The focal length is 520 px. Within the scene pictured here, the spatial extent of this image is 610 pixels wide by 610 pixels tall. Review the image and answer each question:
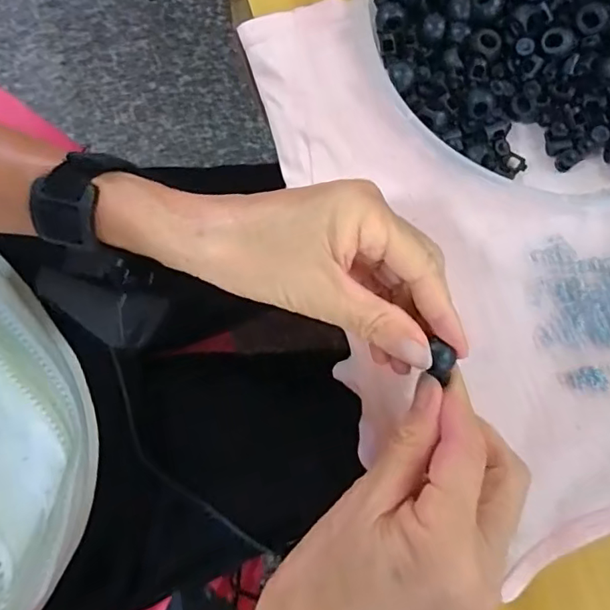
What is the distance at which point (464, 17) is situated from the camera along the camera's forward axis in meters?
0.266

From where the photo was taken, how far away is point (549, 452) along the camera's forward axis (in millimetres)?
270

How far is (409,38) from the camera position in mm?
276

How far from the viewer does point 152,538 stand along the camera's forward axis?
41.5 cm

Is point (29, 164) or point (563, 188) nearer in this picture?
point (29, 164)

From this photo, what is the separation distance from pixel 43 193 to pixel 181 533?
282mm

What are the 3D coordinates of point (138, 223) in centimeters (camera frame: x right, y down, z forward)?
(-7.2, -3.7, 22.8)

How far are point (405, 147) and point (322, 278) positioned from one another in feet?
0.381

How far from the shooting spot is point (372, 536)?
21.4 cm

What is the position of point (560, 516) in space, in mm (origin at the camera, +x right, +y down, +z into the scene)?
(130, 104, 272)

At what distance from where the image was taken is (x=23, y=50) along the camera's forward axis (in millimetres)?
859

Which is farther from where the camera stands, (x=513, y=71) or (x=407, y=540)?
(x=513, y=71)

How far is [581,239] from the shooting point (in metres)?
0.278

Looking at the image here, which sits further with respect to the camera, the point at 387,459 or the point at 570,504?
the point at 570,504

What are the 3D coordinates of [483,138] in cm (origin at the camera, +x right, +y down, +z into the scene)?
(10.0, -9.4, 27.3)

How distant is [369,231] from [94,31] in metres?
0.870

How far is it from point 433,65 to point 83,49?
794 millimetres

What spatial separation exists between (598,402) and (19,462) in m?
0.305

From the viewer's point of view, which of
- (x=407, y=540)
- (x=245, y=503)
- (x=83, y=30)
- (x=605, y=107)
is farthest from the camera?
(x=83, y=30)

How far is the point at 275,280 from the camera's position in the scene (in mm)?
224

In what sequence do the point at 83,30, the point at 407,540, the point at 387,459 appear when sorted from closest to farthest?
the point at 407,540 → the point at 387,459 → the point at 83,30

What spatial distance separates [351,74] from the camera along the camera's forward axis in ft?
0.954

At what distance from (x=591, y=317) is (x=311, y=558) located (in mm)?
186
